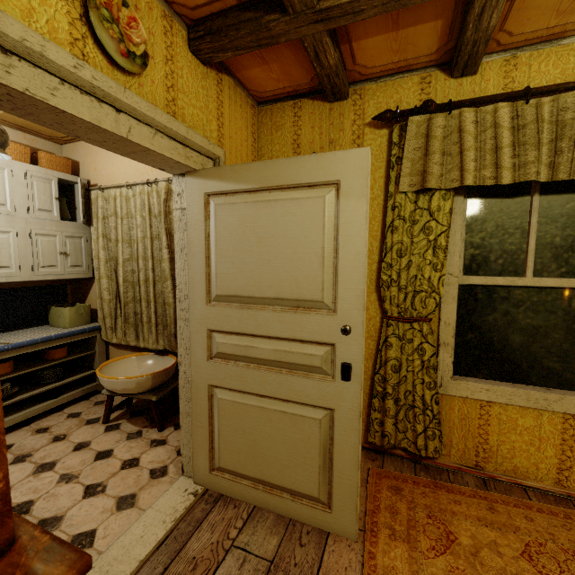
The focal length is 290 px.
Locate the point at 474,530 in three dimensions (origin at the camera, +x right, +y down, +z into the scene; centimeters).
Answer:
(109, 142, 168)

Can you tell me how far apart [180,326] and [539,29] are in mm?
2835

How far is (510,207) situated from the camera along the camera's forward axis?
78.0 inches

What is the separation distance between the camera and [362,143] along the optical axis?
2.21 meters

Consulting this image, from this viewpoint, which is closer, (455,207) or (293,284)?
(293,284)

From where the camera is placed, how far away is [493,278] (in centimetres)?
202

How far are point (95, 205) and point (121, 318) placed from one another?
128 cm

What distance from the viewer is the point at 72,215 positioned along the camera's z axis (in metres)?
3.34

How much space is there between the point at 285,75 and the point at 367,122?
701 millimetres

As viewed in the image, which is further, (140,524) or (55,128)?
(140,524)

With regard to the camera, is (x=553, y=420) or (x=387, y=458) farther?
(x=387, y=458)

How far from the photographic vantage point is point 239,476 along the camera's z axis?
6.11ft

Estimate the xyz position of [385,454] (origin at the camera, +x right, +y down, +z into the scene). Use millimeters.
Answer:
(804, 1362, 2350)

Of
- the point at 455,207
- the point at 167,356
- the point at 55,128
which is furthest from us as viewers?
the point at 167,356

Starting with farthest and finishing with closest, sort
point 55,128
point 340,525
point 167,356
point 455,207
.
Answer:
point 167,356 > point 455,207 > point 340,525 > point 55,128

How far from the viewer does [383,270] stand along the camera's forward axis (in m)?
2.14

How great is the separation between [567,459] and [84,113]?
332 centimetres

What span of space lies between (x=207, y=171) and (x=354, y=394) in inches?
60.4

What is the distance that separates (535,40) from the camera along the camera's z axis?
5.79ft

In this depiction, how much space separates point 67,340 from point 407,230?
343 centimetres

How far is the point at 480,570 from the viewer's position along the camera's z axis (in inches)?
57.4

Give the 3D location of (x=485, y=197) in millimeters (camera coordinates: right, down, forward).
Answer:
(1397, -637, 2027)

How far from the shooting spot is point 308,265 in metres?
1.55
